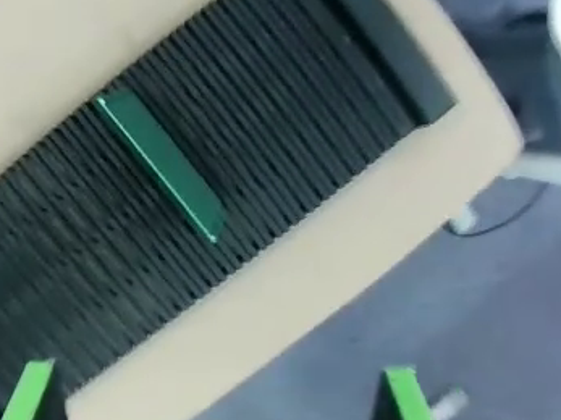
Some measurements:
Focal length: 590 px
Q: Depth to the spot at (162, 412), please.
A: 477 millimetres.
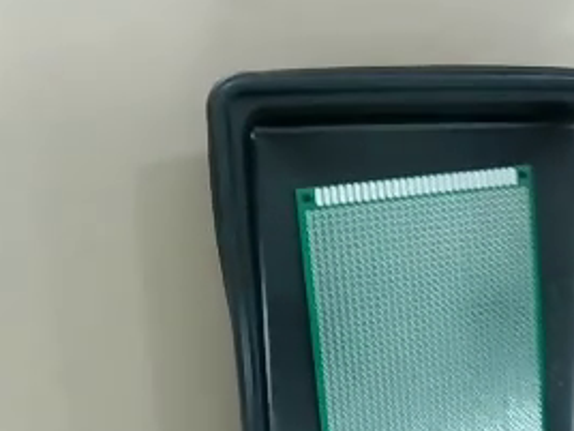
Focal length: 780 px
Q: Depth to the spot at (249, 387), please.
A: 211 millimetres.
